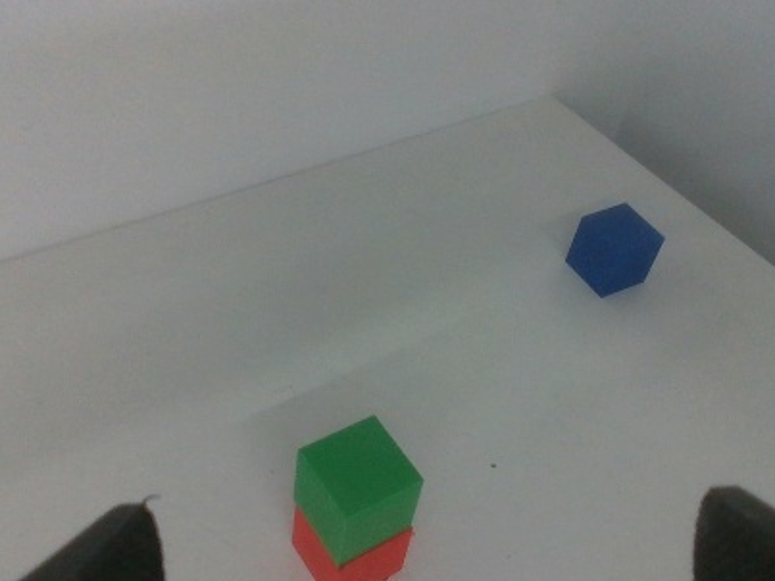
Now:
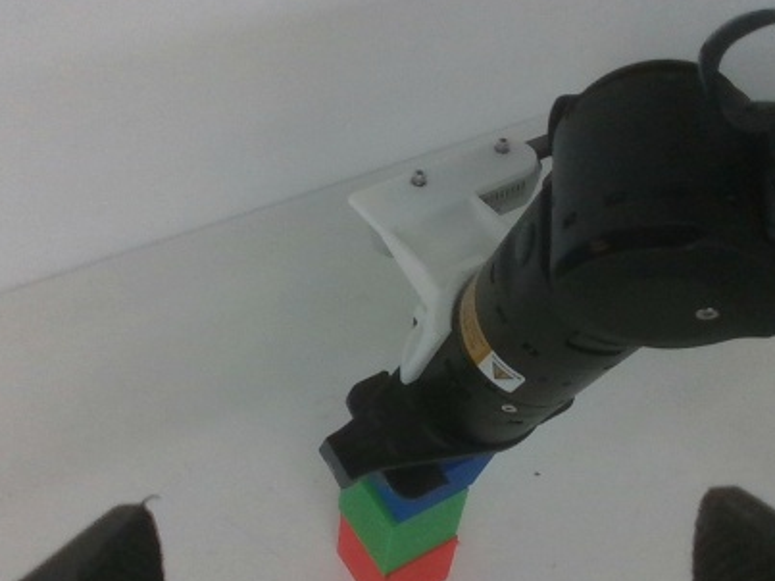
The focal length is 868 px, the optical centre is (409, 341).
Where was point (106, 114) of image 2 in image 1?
[62, 97]
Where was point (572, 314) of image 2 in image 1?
moved
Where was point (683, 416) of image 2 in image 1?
[638, 410]
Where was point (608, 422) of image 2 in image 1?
[564, 415]
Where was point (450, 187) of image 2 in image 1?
moved
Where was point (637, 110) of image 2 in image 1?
moved
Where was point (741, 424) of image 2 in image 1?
[694, 418]
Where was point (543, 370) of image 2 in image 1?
moved
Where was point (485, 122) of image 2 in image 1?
[448, 114]
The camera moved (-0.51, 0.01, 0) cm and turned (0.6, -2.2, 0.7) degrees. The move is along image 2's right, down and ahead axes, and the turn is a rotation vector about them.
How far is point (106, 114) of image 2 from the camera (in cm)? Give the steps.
In image 1: (62, 97)
Lens distortion: small
With the camera's turn undone = (62, 97) rotated by (-0.6, 2.2, -0.7) degrees = (98, 114)
Parallax in x = 98 - 106 = -8 px, too small to triangulate
Depth by eye ≈ 61.4 cm
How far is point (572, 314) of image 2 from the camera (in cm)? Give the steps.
In image 1: it moved, so can't triangulate
Depth by eye ≈ 23.3 cm
